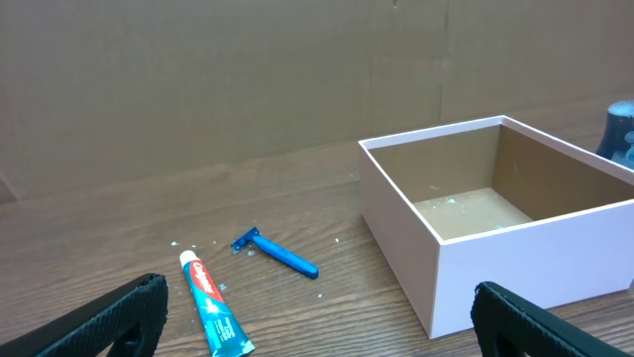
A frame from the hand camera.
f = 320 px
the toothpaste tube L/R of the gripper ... left
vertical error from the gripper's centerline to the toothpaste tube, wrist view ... 16.6 cm down
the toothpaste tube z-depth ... 26.6 cm
